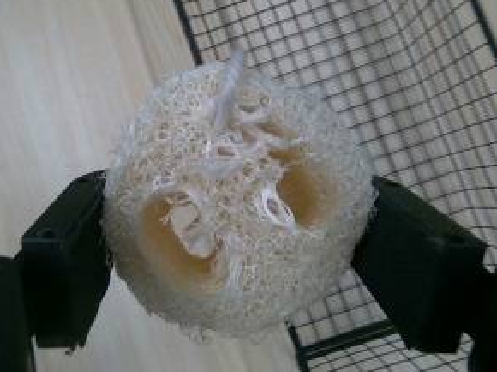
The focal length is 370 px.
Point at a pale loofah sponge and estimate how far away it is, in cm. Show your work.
Location: (239, 194)
Edges: (167, 320), (296, 91)
Size in pixels = √((296 − 167)² + (320 − 91)²) = 263 px
True size ≈ 5.2 cm
Distance = focal length × true size / size in pixels = 370 × 5.2 / 263 = 7.3 cm
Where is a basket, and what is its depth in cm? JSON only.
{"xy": [365, 30], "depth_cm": 27.0}
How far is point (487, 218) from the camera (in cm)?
25.3
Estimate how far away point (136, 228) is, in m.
0.07
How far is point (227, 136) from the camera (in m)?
0.07
